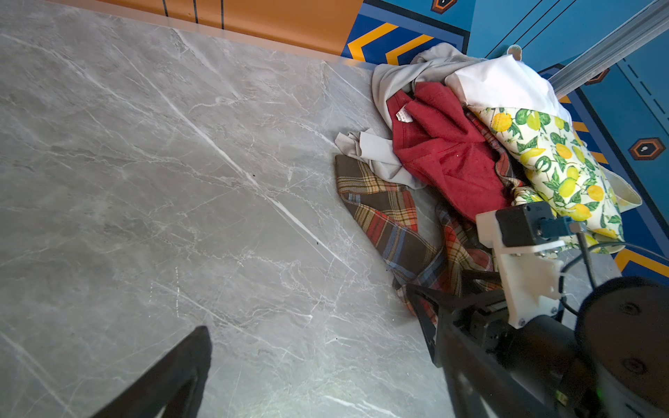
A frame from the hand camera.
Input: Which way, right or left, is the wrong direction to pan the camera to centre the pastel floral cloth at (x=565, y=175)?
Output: Left.
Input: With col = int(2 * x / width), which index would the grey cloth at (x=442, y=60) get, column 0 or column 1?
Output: Column 1.
